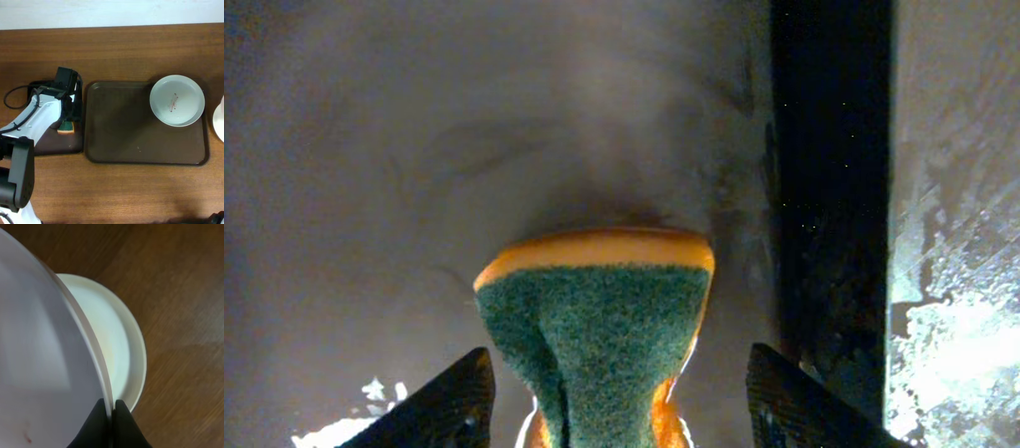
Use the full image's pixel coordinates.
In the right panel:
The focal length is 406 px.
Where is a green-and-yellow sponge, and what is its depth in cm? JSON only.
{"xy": [596, 324], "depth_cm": 9.7}
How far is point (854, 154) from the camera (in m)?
0.094
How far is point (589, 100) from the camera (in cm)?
10.5
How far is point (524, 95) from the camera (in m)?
0.106
